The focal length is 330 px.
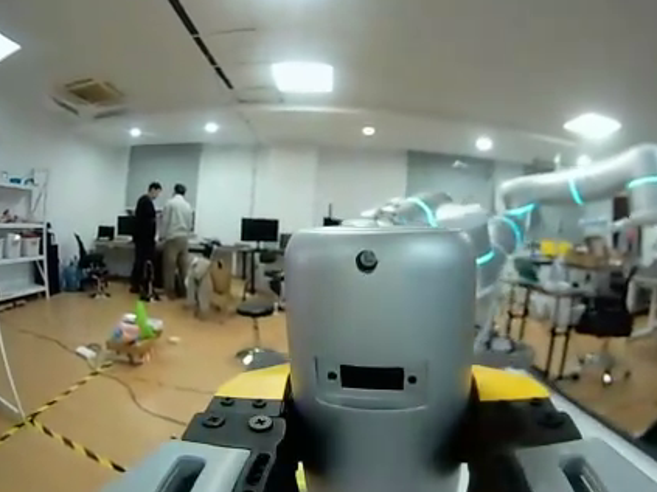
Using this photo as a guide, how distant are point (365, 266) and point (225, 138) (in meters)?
5.559

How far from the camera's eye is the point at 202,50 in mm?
2425

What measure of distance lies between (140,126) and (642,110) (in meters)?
6.813

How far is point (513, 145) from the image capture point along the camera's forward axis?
418.7 cm

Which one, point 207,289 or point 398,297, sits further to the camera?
point 207,289

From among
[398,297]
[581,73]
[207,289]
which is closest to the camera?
[398,297]

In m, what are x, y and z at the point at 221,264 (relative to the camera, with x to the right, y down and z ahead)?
(-1.226, 0.219, 3.613)

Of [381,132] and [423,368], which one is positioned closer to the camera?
[423,368]

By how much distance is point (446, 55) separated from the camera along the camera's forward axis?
2353 millimetres

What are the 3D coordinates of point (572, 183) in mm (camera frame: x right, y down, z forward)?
(590, -149, 633)

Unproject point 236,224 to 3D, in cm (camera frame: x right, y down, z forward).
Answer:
(-151.9, -33.9, 528.2)

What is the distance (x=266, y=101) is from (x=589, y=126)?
13.720ft

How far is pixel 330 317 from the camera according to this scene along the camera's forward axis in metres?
0.076

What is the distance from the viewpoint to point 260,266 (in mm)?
4996

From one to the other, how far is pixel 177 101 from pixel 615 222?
268.02 inches

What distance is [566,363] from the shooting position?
2112 millimetres

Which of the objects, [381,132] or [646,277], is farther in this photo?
[381,132]

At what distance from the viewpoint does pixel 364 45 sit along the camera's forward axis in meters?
2.382

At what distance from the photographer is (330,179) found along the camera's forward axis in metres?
5.231

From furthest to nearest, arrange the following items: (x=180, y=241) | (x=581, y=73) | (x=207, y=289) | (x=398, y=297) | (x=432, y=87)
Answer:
(x=180, y=241)
(x=207, y=289)
(x=432, y=87)
(x=581, y=73)
(x=398, y=297)

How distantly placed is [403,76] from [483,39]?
3.313ft

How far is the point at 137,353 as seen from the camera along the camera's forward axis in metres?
2.150

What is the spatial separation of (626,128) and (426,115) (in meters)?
2.849
